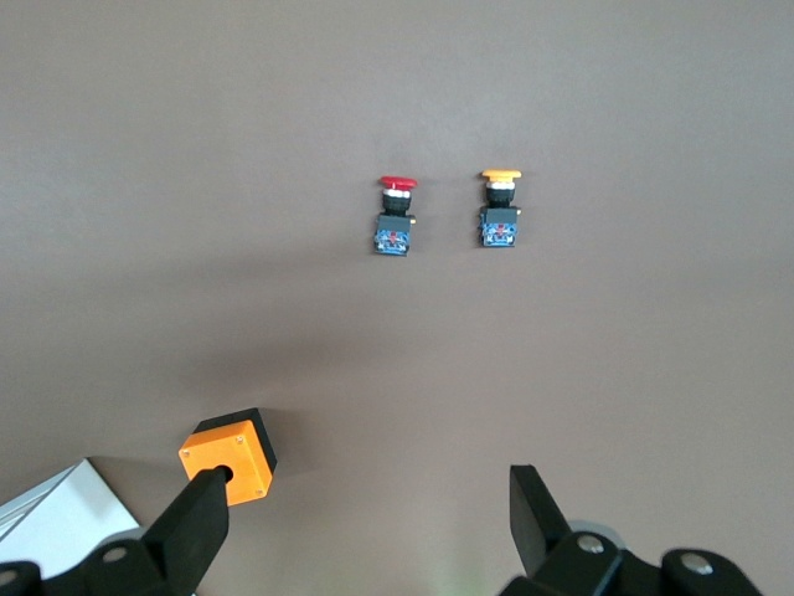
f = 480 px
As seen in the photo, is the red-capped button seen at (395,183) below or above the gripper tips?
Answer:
above
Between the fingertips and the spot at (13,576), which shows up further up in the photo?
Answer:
the fingertips
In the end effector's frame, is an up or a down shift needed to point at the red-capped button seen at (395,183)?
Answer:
up
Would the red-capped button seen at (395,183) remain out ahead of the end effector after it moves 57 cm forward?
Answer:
no
